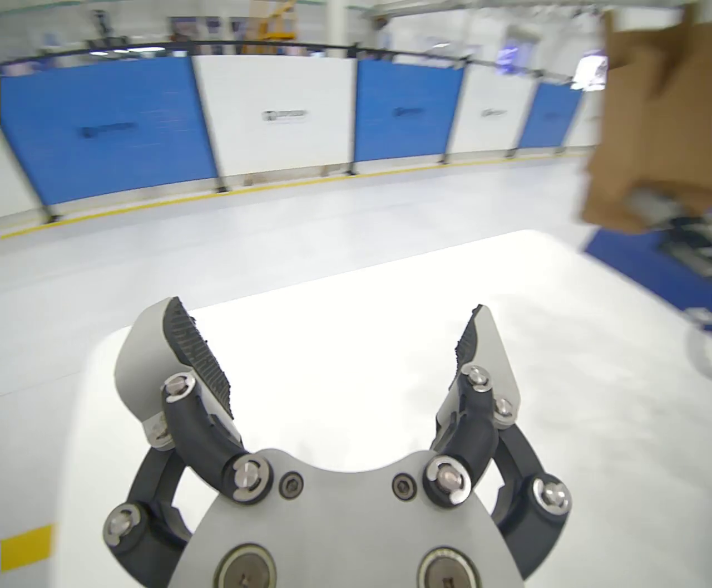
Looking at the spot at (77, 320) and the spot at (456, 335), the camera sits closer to the spot at (456, 335).
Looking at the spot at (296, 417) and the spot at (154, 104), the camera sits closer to the spot at (296, 417).
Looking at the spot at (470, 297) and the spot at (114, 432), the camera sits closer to the spot at (114, 432).
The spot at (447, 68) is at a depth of 275.0 cm.
